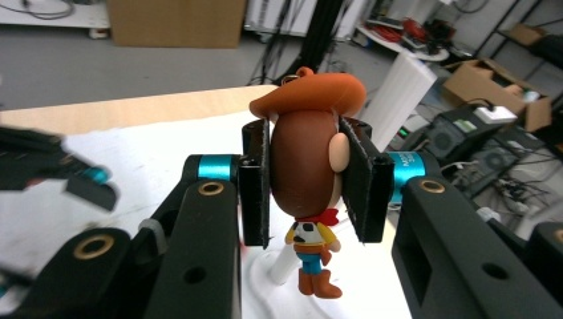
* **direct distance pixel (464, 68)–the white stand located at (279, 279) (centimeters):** 230.8
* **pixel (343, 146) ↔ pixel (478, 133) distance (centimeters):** 144.2
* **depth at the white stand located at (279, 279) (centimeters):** 27.8
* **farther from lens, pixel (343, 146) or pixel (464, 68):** pixel (464, 68)
